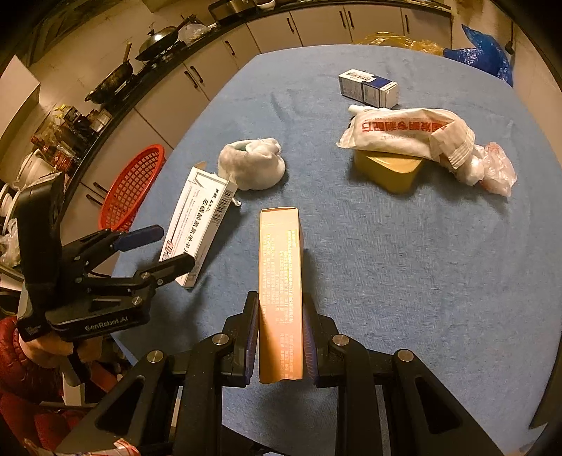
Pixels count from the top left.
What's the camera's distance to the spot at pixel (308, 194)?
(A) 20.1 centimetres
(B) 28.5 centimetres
(A) 20.1 centimetres
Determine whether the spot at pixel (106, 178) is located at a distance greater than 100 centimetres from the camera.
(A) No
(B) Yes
(A) No
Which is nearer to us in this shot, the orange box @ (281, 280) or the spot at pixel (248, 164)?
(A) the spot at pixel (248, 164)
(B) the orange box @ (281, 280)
(B) the orange box @ (281, 280)
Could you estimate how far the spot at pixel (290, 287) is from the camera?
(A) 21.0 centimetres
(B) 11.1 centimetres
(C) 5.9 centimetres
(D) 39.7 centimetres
(B) 11.1 centimetres
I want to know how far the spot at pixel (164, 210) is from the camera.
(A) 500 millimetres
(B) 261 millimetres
(B) 261 millimetres
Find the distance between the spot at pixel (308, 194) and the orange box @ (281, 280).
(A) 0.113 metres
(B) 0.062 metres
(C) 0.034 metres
(A) 0.113 metres
